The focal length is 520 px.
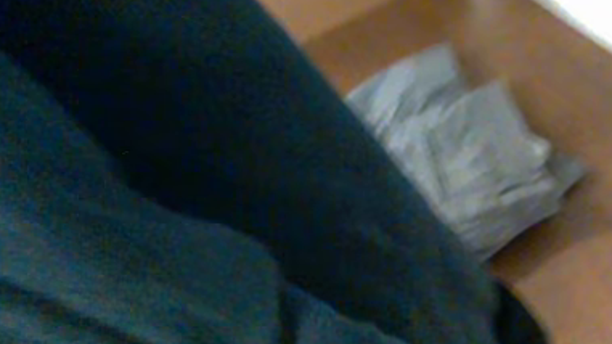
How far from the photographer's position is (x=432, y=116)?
23.04 inches

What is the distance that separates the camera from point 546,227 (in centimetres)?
50.5

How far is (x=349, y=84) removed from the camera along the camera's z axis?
792mm

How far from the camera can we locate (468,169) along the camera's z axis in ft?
1.742

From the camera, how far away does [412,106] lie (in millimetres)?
604

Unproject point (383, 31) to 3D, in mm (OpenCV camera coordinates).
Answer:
(129, -230, 861)

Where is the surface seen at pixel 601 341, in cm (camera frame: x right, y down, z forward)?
(25.5, 14.6, 41.0)

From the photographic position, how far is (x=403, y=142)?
58.5cm

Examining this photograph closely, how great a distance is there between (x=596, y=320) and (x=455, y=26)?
1.714 ft

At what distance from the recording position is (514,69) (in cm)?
68.7

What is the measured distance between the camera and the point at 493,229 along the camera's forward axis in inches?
18.65

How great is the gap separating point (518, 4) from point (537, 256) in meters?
0.467

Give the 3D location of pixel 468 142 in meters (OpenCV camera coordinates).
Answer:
(0.178, -0.033, 0.556)

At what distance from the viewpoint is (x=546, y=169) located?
51.5 centimetres

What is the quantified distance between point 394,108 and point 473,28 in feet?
0.894
